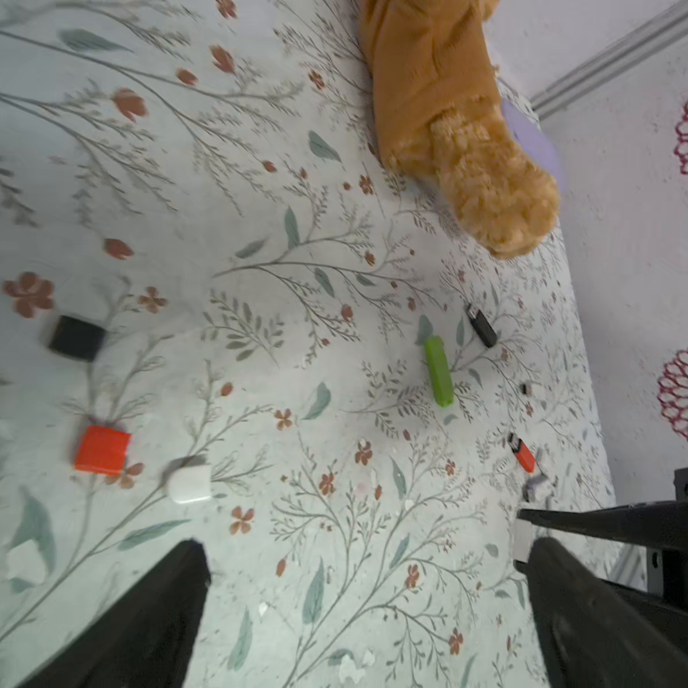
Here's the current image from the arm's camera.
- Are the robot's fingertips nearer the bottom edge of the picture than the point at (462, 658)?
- no
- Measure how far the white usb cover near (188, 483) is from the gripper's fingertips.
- 5 inches
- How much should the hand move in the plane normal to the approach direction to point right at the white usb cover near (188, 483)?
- left: 4 inches, down: 2 inches
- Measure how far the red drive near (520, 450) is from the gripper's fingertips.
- 15 inches
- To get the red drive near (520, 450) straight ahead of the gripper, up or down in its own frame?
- down
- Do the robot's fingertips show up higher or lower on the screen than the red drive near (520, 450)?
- lower
